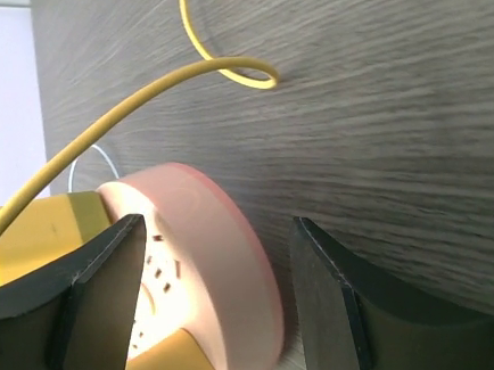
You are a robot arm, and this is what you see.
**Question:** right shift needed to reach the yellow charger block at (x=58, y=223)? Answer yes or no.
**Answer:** no

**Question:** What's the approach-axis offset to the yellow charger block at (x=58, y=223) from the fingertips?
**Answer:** 0.6cm

